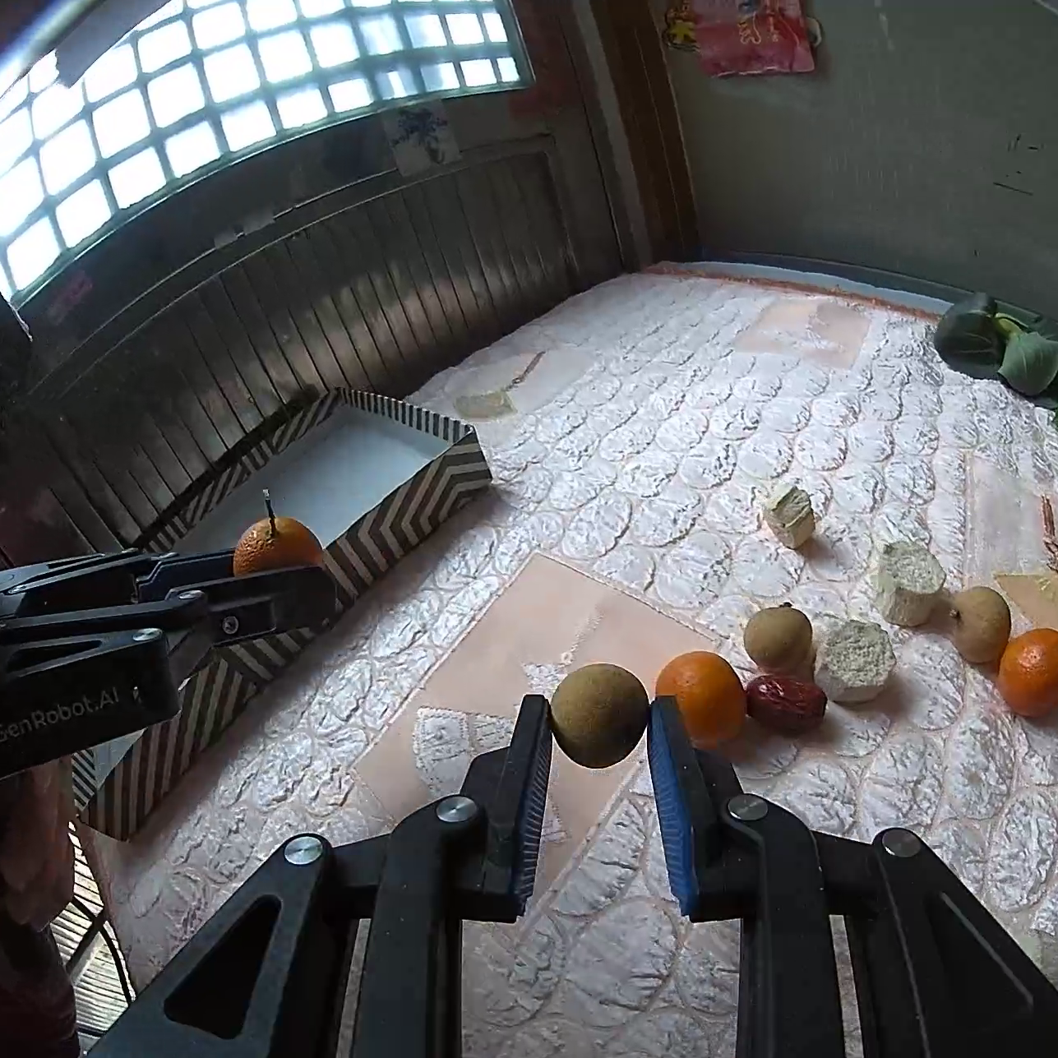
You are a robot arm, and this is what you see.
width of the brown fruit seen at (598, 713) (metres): 0.025
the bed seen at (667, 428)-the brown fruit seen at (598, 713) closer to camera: brown fruit
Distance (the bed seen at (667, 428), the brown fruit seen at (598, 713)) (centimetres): 21.8
